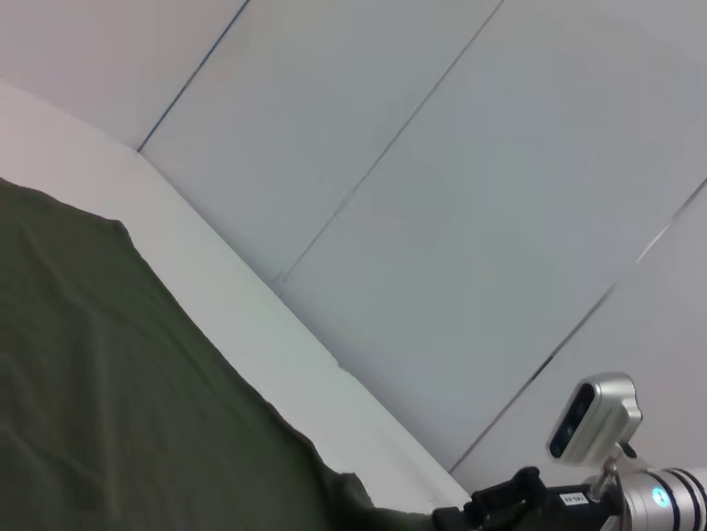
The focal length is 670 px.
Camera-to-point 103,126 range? approximately 109.4 centimetres
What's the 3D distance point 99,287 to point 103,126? approximately 58.6 centimetres
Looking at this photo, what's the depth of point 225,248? approximately 103.5 centimetres
